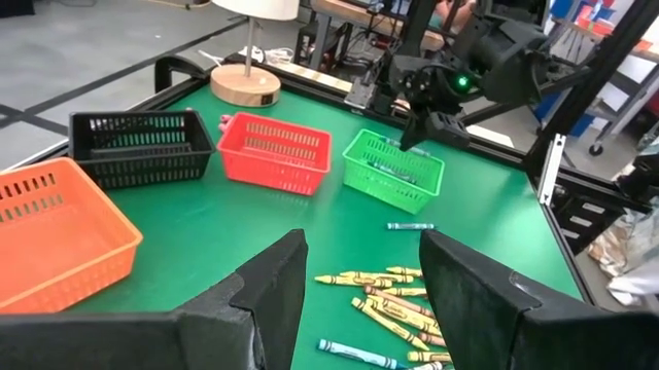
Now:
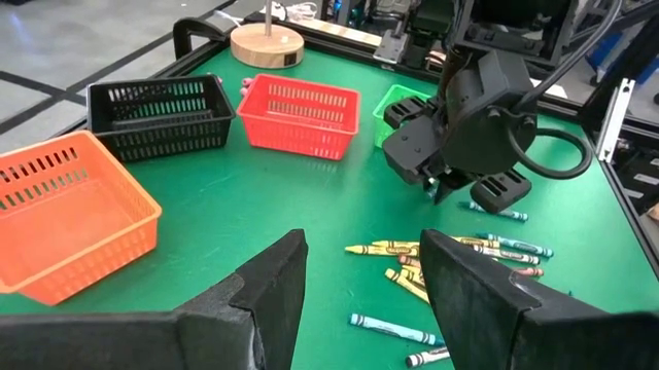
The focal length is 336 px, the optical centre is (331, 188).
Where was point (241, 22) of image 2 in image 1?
[221, 61]
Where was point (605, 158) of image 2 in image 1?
[545, 202]
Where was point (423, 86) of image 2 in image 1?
[389, 131]
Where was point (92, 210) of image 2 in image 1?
[65, 235]
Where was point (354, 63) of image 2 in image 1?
[326, 106]
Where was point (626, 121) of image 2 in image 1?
[562, 170]
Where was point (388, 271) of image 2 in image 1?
[354, 300]
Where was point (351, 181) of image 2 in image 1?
[321, 215]
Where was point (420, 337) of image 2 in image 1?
[383, 362]
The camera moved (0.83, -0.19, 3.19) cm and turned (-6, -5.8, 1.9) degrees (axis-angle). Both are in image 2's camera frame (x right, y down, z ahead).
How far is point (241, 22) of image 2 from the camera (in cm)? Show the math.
Same point in image 1: (221, 61)
Lens distortion: small
With the camera's turn undone = (221, 61) rotated by (6, 5.8, -1.9) degrees = (249, 27)
Parallax in x = 249 - 241 = 8 px, too small to triangulate
Depth ≈ 68.6 cm
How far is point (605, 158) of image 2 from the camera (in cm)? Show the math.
Same point in image 1: (545, 202)
Lens distortion: small
With the camera's turn undone = (545, 202) rotated by (6, 5.8, -1.9) degrees = (597, 158)
Parallax in x = 597 - 605 = -8 px, too small to triangulate
Depth ≈ 55.9 cm
